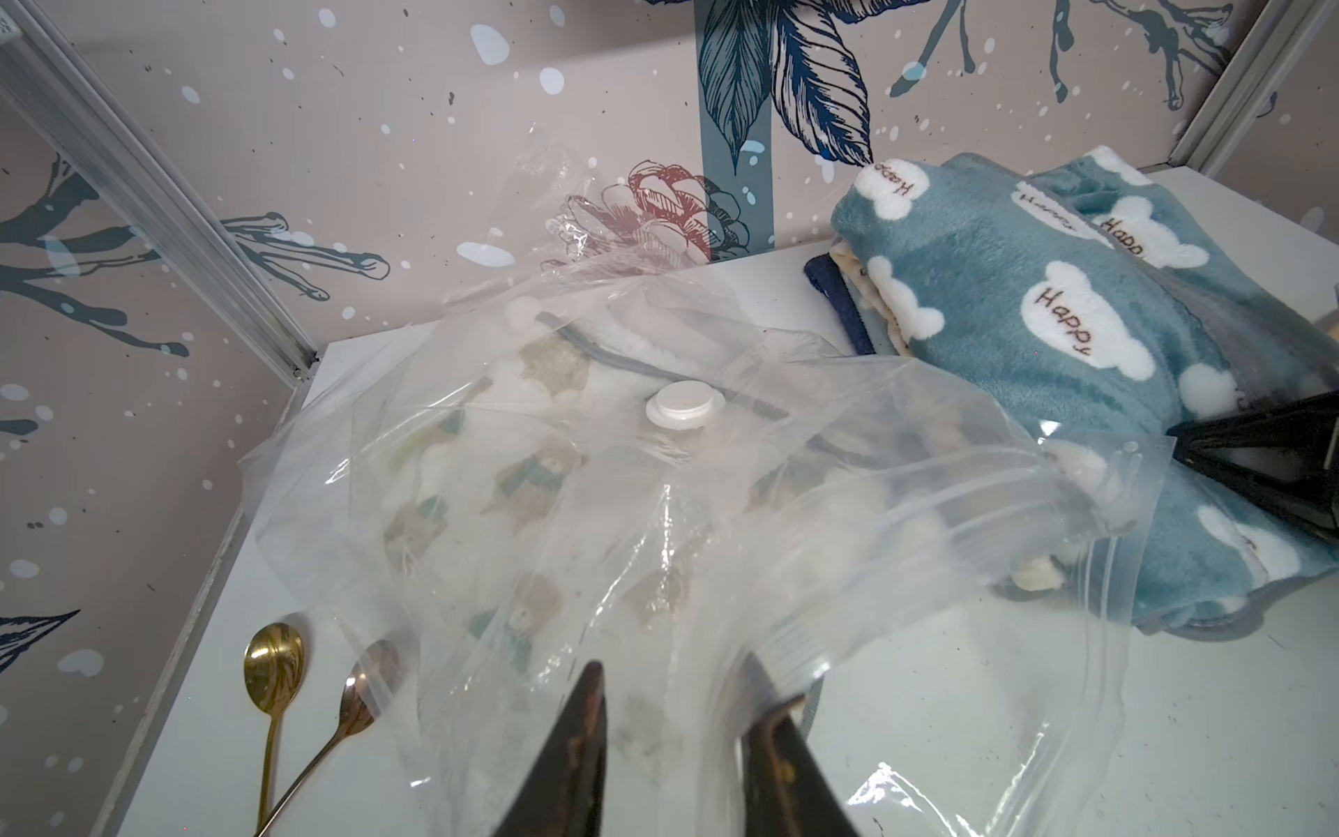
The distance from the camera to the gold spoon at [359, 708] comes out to 12.5 inches.
